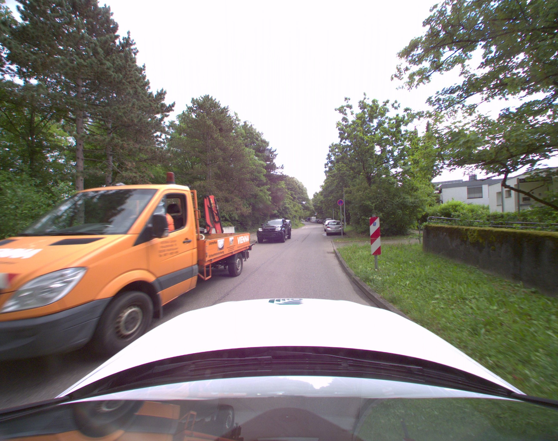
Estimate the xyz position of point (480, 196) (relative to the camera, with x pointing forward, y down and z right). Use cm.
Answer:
(2660, -281, 2513)

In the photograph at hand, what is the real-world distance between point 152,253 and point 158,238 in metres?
0.30

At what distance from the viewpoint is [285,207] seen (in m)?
44.6

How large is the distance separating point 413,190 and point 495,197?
45.2 ft

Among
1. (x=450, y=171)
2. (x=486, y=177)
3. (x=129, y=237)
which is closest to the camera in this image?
(x=129, y=237)

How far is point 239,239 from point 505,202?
80.4 ft

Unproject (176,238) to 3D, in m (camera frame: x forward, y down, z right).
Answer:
(3.49, 0.32, -1.78)

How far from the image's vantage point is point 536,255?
148 inches

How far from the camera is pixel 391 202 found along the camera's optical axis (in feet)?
46.6

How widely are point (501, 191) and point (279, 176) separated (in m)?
23.5

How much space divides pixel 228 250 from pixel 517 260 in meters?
6.04

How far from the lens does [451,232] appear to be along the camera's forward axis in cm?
602

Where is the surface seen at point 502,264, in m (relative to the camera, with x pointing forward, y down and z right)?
(4.36, 0.94, 4.59)

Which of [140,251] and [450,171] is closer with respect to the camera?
[140,251]

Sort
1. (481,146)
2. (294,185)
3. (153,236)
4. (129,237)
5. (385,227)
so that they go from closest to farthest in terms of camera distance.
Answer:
(129,237)
(153,236)
(481,146)
(385,227)
(294,185)

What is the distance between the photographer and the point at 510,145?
494 cm

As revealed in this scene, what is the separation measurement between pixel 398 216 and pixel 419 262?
9.34 meters

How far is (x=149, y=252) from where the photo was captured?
2946 millimetres

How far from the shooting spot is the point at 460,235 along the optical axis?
567cm

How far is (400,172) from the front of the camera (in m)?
16.7

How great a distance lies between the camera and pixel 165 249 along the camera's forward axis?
3.23m

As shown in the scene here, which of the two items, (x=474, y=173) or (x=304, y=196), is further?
(x=304, y=196)

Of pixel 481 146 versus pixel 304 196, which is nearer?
pixel 481 146
